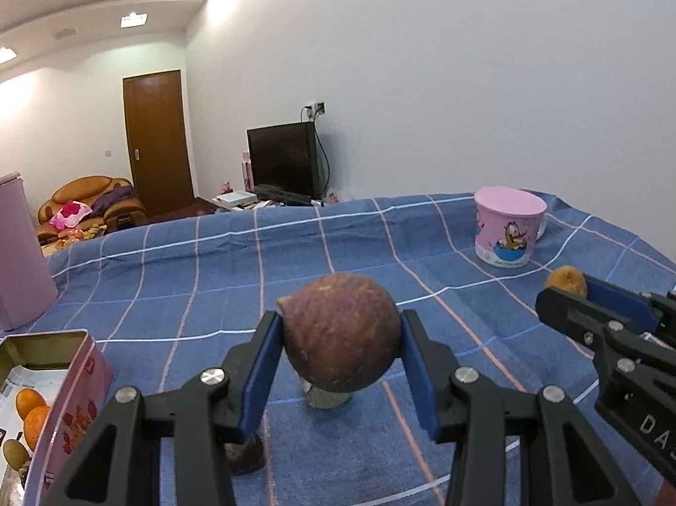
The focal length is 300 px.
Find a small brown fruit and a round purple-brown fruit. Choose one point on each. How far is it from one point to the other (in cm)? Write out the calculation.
Small brown fruit: pixel (567, 279), depth: about 11.6 cm
Round purple-brown fruit: pixel (341, 321), depth: about 9.8 cm
Difference in the image plane: about 11.0 cm
Depth difference = 11.6 - 9.8 = 1.8 cm
Total distance = sqrt(difference in the image plane^2 + depth difference^2) = sqrt(11.0^2 + 1.8^2) = 11.1 cm
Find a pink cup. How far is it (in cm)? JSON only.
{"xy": [509, 214], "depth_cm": 32.1}
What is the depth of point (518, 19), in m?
0.704
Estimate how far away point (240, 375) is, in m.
0.077
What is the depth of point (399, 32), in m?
1.096
